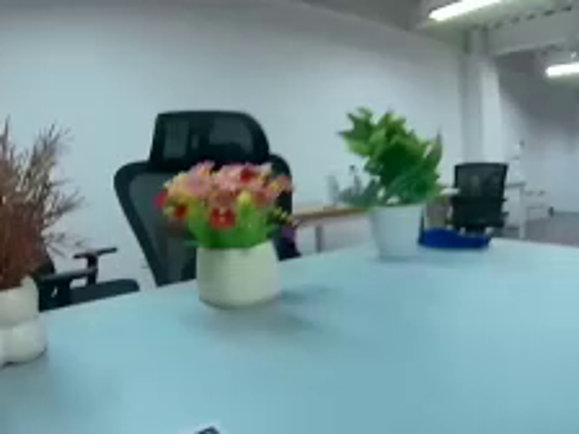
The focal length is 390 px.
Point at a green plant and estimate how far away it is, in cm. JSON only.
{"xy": [401, 166], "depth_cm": 78.0}
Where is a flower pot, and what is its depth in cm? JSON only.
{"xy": [236, 277], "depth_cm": 57.5}
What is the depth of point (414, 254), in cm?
86.2
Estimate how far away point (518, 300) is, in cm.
51.4
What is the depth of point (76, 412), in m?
0.322
